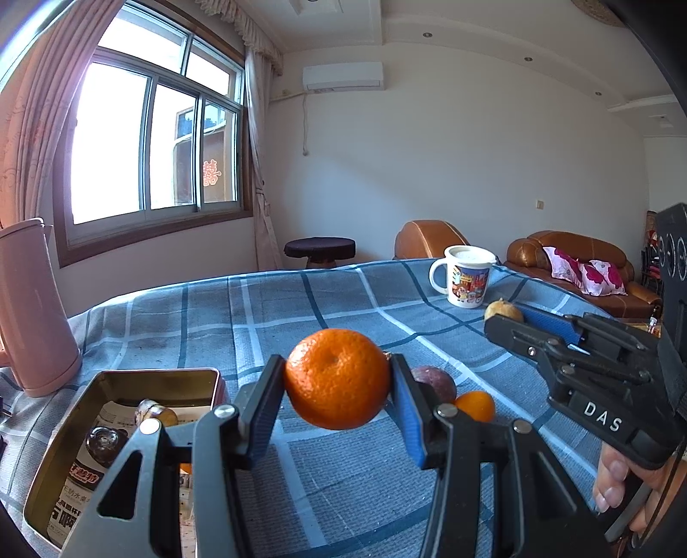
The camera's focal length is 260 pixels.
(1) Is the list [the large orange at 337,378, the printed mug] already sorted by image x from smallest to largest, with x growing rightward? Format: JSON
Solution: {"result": "yes"}
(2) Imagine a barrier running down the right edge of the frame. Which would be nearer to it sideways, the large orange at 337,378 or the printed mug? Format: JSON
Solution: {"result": "the printed mug"}
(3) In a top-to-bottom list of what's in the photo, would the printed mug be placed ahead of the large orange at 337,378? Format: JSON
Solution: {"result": "yes"}
